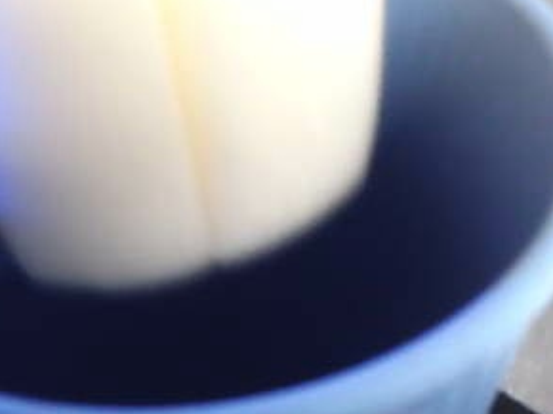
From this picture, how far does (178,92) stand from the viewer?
84 mm

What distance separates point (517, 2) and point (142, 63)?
3.7 cm

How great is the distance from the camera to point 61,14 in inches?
2.94

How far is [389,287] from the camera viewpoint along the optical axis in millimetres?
116

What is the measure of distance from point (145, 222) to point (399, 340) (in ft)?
0.138

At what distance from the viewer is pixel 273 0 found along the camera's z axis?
0.081 metres

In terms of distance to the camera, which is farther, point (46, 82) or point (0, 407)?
point (46, 82)

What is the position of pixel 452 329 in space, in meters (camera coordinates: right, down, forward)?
(0.012, 0.009, 0.062)

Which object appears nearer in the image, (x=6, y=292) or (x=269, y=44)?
(x=269, y=44)

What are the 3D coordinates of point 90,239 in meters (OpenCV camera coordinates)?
(-0.020, 0.004, 0.092)

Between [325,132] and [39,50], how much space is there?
34 mm

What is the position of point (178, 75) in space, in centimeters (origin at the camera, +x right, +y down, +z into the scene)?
(-1.0, -1.3, 8.3)

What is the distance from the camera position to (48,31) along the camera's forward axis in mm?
75

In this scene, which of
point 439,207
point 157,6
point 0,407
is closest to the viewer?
point 0,407

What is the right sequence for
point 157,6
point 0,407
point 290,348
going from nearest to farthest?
point 0,407
point 157,6
point 290,348

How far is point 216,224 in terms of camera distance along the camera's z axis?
0.097m

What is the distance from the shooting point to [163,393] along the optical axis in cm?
13.0

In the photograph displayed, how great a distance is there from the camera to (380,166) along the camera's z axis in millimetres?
112

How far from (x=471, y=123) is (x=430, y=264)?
2.0 cm

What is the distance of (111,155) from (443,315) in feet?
0.150

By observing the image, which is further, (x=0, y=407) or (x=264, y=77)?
(x=264, y=77)

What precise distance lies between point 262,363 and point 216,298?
0.88 inches

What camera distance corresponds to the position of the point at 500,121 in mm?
91
